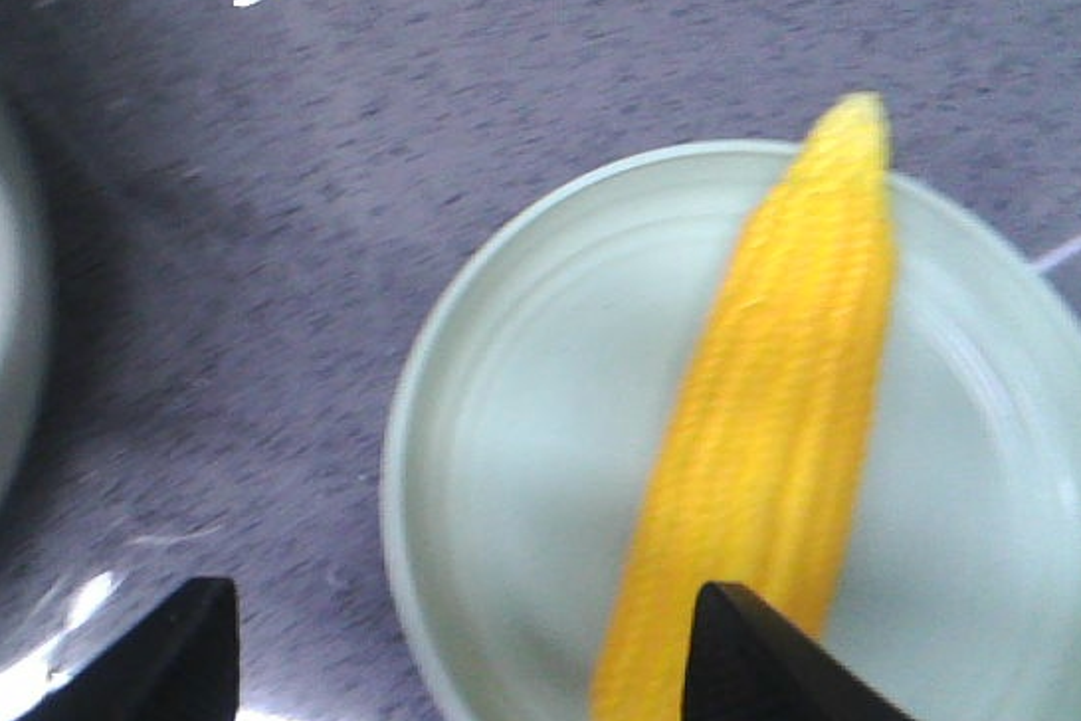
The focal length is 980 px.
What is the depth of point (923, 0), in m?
0.312
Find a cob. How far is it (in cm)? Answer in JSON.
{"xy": [769, 438], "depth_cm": 23.0}
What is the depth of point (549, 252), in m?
0.269
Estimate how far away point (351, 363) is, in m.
0.283
